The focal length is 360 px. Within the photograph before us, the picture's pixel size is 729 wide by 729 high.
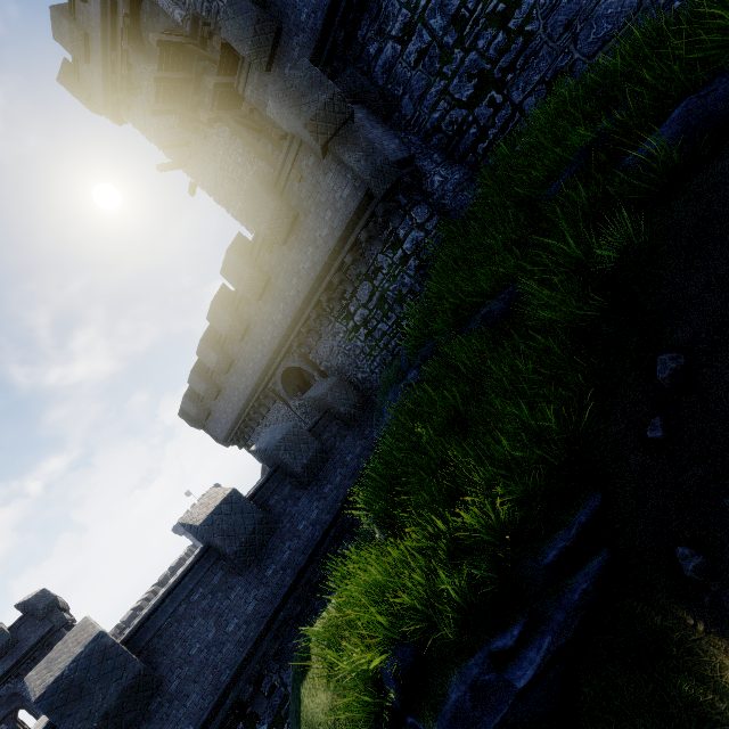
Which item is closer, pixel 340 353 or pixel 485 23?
pixel 485 23

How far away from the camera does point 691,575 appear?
124 inches

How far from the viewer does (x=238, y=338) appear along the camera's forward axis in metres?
16.5

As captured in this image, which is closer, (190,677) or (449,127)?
(190,677)

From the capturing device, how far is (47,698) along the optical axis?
23.0ft

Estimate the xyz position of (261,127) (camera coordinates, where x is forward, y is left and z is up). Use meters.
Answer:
(16.14, 4.56, 10.52)

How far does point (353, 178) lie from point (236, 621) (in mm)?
12333

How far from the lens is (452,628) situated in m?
4.14

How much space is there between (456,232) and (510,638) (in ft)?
28.3

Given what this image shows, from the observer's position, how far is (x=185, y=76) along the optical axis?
1580 centimetres

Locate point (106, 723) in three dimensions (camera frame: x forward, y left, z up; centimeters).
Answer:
(725, 513, -715)

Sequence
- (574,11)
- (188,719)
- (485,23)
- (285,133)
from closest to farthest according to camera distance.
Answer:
(188,719) → (574,11) → (485,23) → (285,133)

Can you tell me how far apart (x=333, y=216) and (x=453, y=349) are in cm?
623

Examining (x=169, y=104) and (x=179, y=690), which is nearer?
(x=179, y=690)

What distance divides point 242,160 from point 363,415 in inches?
537

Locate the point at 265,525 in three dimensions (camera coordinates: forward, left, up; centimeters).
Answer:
(1062, 287, -469)

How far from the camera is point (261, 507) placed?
1121 centimetres

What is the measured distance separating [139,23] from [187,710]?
86.4ft

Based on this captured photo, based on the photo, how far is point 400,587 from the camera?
4945mm

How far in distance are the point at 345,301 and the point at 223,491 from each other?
7.49 m

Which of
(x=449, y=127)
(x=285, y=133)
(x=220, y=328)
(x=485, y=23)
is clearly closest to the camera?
(x=485, y=23)

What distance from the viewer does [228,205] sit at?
19.6m

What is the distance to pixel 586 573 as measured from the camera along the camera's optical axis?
3.88 metres
